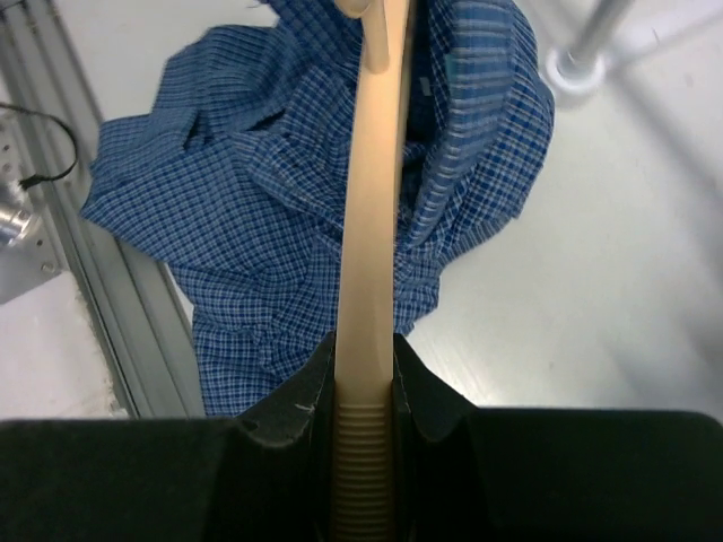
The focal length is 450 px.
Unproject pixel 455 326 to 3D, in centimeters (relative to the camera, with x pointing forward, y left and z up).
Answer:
(39.6, -8.3, -4.6)

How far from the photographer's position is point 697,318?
380 millimetres

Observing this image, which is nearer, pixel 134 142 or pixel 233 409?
pixel 233 409

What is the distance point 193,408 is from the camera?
40.7cm

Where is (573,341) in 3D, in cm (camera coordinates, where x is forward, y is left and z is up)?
(38.5, -18.5, -5.7)

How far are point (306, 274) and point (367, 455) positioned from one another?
0.921 ft

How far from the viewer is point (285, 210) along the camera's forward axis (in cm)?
37.6

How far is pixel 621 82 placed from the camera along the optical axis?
0.43 metres

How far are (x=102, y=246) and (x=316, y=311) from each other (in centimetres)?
25.3

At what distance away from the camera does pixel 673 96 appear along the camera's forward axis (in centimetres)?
42.8

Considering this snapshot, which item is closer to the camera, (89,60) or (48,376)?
(48,376)

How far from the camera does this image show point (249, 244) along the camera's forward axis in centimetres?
37.9

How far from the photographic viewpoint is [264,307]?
37.3cm

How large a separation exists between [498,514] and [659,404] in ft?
1.39

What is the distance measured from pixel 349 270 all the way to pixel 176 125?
377 mm

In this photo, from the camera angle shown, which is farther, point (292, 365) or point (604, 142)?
point (604, 142)

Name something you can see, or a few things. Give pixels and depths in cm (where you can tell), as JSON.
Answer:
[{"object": "pale tan hanger", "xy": [368, 226]}, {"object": "shirt", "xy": [261, 213], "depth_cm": 37.9}]

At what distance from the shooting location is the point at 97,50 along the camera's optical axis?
0.50 metres
